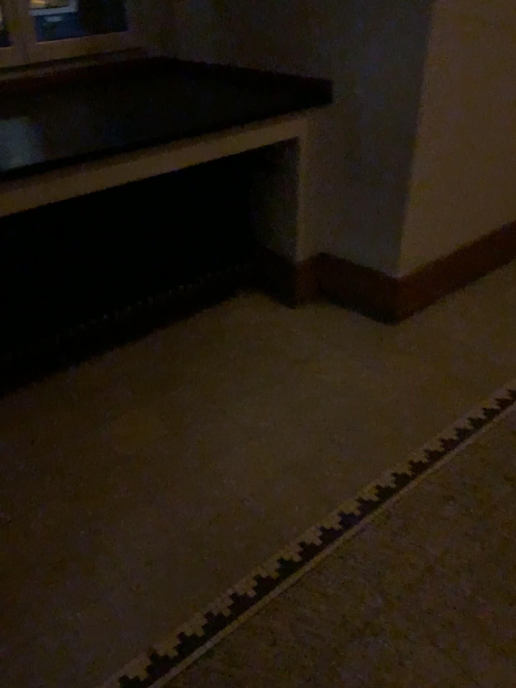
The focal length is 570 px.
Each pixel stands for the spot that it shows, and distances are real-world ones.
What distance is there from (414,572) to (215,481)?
65 centimetres

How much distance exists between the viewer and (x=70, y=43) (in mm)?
2479

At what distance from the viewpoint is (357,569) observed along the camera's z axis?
155 centimetres

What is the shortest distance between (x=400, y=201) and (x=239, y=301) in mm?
882

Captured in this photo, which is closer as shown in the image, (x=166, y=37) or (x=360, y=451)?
(x=360, y=451)

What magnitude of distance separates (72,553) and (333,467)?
0.83 metres

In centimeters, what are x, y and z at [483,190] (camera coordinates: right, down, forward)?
(101, -65, 253)

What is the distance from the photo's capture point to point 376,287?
2.51 meters

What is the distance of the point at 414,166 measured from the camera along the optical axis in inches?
85.5

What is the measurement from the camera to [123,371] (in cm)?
229

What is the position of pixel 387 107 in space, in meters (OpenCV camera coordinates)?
(0.49, -0.86, 2.14)

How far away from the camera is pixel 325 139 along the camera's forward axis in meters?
2.37

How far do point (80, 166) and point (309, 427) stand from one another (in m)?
1.14

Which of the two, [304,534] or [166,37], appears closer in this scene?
[304,534]

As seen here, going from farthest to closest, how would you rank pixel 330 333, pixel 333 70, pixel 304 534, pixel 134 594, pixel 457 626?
pixel 330 333 > pixel 333 70 > pixel 304 534 > pixel 134 594 > pixel 457 626

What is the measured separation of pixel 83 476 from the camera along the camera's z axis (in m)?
1.85

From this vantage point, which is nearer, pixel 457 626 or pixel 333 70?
pixel 457 626

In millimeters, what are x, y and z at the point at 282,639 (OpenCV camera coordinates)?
(62, 745, 1396)

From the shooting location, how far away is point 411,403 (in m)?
2.10

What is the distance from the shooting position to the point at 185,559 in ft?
5.22

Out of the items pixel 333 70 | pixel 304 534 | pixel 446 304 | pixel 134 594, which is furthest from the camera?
pixel 446 304

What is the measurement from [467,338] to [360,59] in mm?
1204

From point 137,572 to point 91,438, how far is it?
1.88ft
